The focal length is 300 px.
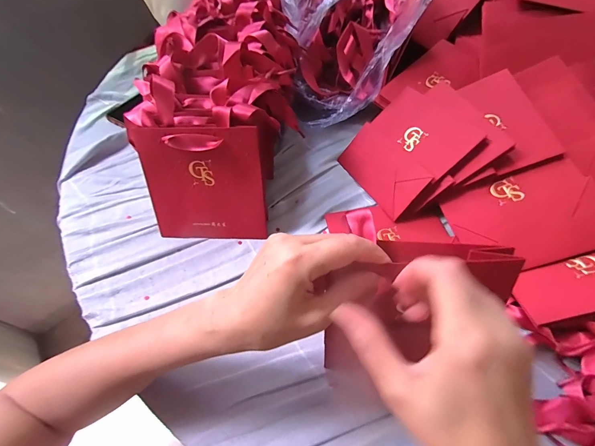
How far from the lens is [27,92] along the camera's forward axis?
0.796m

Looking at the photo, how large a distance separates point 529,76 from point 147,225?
52.8 centimetres

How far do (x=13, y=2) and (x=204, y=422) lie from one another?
849mm

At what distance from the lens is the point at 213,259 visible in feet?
1.227

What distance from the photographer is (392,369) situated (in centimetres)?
17.0

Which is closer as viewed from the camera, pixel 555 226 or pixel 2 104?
pixel 555 226

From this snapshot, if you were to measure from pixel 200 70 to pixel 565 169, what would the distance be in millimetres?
438

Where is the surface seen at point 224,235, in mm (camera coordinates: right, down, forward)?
(-94, 16, 390)

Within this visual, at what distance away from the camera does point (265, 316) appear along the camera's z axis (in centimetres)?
19.3

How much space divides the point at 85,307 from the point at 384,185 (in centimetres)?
39.0

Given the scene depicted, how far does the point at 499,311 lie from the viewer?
16.0cm

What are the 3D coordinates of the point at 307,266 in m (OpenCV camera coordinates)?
(0.006, 0.027, 0.184)

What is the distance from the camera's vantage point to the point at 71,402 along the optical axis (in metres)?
0.238

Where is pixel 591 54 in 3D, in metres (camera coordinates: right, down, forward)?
(0.380, -0.217, 0.393)

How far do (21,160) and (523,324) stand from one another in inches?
50.25

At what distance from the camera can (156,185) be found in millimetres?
366

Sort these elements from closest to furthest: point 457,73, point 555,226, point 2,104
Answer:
point 555,226 < point 457,73 < point 2,104

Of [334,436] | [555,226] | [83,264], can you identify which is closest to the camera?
[334,436]

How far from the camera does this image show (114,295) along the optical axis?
0.354 meters

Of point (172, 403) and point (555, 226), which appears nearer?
point (172, 403)

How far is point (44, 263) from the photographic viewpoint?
113.8 cm

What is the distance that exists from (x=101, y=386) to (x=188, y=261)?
16.1cm
